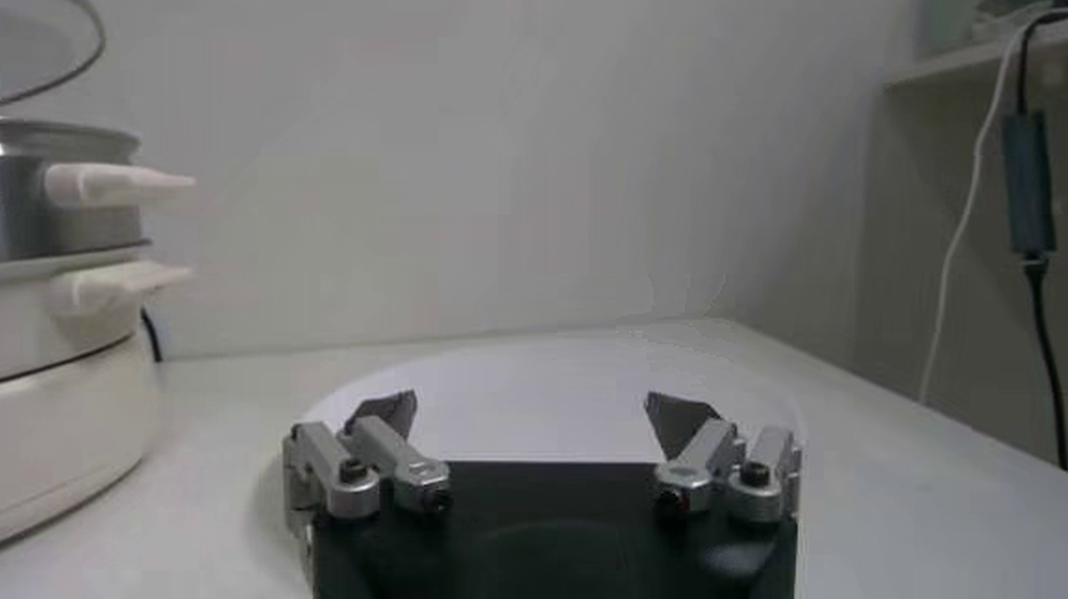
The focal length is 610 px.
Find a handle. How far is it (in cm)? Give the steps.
Pixel: (87, 183)
Edge pixels: (45, 185), (193, 185)
Span in pixels = 193 - 45 = 148 px
Actual span ~ 8.7 cm
Distance from the camera = focal length * actual span / span in pixels = 610 * 8.7 / 148 = 35.9 cm
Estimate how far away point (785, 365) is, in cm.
56.1
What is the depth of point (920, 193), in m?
0.803
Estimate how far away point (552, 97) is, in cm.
70.5
